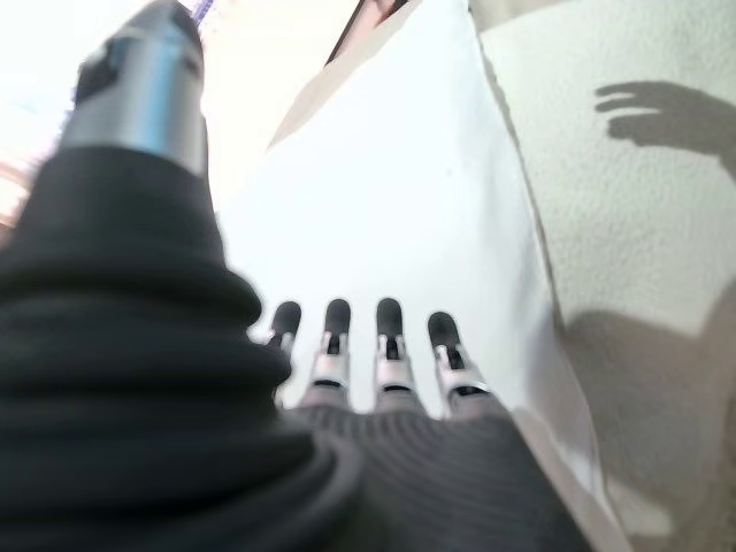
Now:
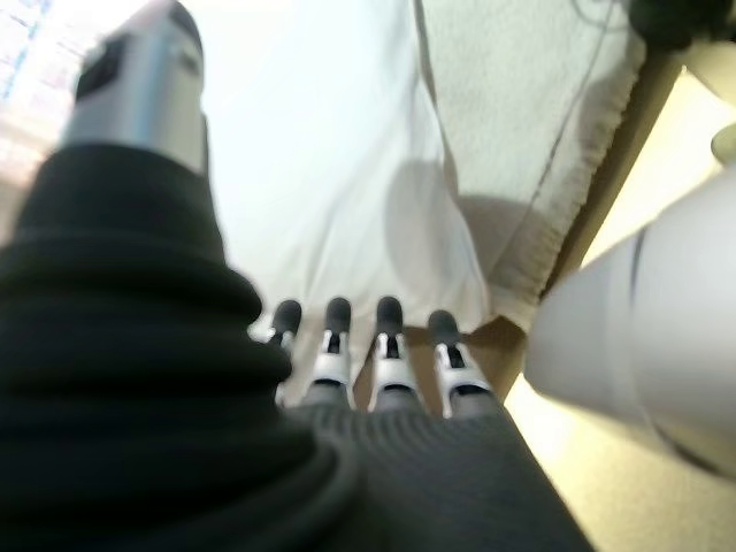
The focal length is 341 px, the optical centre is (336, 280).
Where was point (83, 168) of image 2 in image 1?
on the gripper
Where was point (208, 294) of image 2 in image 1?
on the gripper
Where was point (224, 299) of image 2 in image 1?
on the gripper
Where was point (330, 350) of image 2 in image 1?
on the gripper
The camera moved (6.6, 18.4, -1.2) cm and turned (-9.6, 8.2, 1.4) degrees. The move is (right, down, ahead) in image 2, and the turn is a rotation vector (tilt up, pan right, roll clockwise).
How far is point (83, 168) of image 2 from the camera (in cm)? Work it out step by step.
In image 1: it moves with the camera, so can't triangulate
Depth ≈ 6.3 cm
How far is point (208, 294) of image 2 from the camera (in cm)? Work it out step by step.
In image 1: it moves with the camera, so can't triangulate
Depth ≈ 6.4 cm
